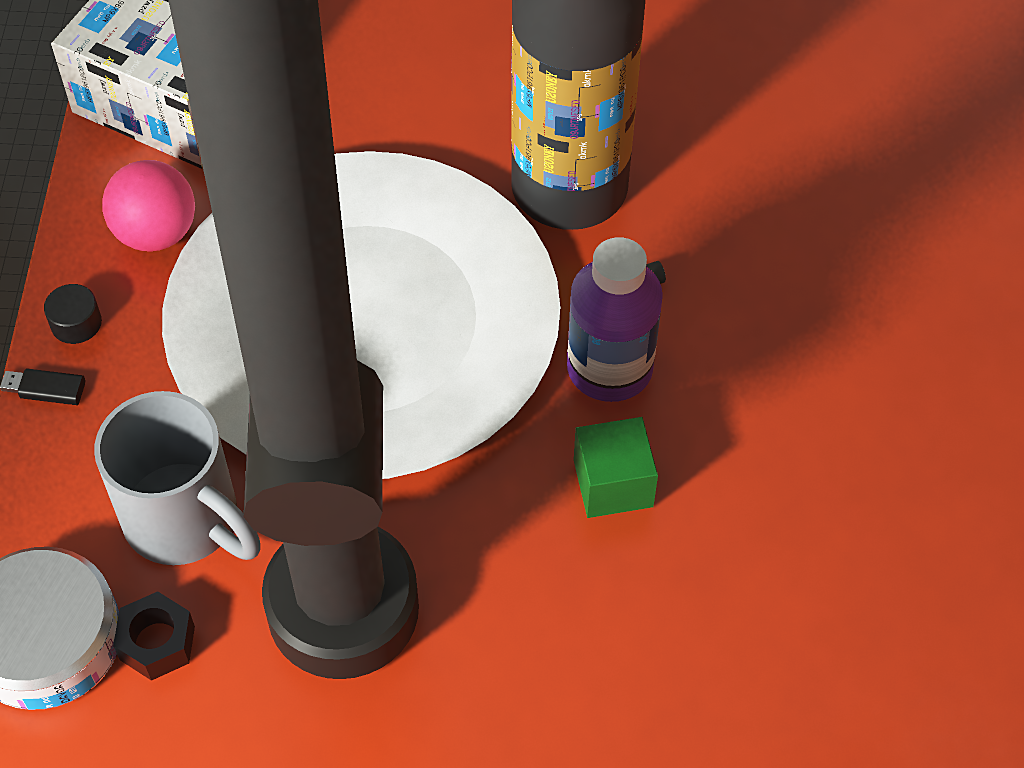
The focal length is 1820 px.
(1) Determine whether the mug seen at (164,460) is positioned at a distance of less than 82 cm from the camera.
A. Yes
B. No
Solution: B
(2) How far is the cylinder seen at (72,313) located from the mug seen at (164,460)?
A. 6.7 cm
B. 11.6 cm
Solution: B
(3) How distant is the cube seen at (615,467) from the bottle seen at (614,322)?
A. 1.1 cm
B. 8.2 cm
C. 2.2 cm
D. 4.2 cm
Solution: B
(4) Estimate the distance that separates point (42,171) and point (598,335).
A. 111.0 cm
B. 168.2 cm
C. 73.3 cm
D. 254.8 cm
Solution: A
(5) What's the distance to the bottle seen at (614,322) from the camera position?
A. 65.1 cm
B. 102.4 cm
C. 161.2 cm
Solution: B
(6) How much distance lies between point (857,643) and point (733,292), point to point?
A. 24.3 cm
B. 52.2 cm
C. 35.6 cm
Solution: A
